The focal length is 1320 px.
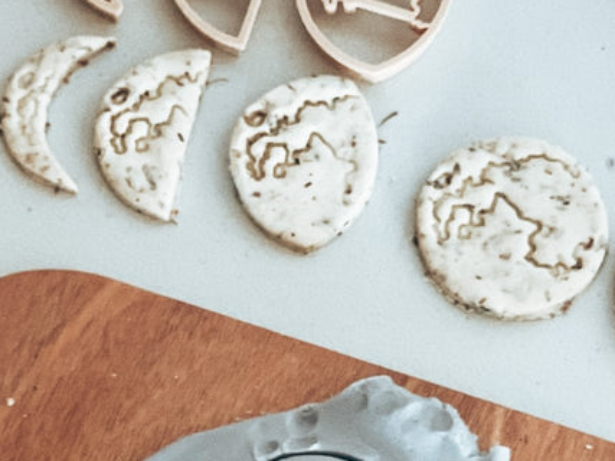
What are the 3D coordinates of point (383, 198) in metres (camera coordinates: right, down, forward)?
(0.04, -0.02, 0.74)

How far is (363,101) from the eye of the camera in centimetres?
75

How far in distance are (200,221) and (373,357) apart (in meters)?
0.13

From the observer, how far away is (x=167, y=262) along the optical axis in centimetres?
74

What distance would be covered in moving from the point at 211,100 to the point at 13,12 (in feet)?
0.43

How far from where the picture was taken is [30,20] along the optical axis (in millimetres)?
790

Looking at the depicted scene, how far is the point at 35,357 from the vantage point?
0.70 m

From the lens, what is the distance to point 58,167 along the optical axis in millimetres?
749

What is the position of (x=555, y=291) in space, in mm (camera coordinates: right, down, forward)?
(134, 33, 709)

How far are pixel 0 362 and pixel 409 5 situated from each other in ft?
1.02

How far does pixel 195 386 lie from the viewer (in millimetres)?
692

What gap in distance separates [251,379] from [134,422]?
0.06m

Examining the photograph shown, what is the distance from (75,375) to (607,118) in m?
0.33

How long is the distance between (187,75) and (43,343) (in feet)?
0.57

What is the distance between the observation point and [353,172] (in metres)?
0.74

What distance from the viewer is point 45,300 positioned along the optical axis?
2.34ft

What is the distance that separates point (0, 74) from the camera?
2.55 ft

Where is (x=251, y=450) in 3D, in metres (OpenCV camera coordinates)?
(-0.03, 0.11, 0.66)
